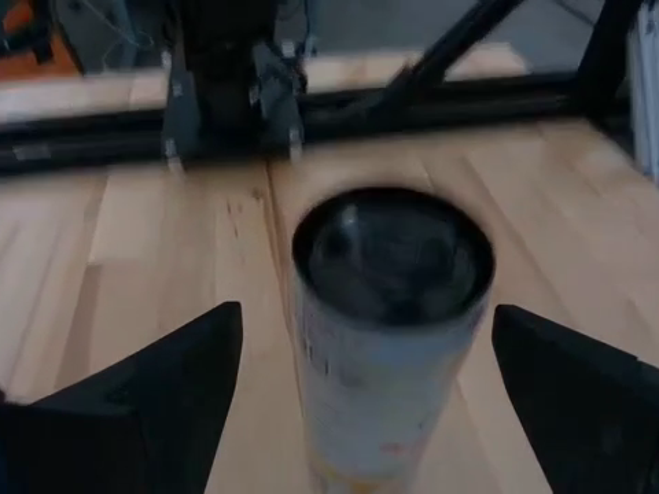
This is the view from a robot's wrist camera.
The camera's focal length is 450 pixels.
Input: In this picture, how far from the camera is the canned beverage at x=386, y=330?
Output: It's roughly 10.4 cm from the lens.
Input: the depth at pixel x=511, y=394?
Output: Estimated at 9.7 cm.
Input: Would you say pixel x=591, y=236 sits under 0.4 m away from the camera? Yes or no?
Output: Yes
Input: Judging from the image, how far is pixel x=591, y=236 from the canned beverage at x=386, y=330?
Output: It comes to 30.2 cm.
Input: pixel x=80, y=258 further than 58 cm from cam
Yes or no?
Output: No
